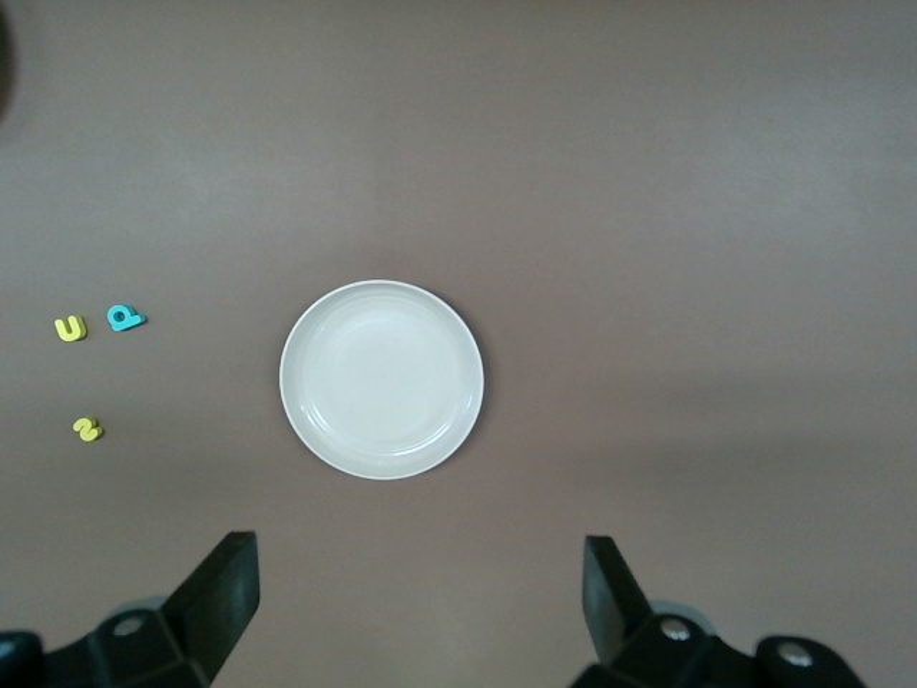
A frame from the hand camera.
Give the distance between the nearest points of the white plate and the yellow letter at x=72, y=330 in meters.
About 0.208 meters
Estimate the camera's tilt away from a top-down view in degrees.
About 9°
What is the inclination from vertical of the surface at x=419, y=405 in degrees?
About 88°
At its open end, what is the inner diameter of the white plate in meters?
About 0.185 meters
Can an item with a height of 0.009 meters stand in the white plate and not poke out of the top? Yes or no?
Yes
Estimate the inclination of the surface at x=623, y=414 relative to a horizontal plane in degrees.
About 0°
